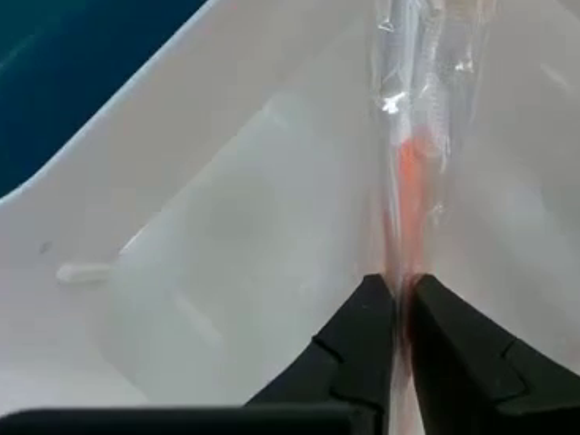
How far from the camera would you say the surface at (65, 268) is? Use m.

0.165 m

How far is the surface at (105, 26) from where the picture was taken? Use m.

0.176 m

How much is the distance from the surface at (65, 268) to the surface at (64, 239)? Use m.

0.009 m

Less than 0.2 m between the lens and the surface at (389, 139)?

yes

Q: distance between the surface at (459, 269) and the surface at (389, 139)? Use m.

0.043 m

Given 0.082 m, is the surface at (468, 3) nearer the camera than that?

no

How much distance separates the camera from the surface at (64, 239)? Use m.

0.165 m

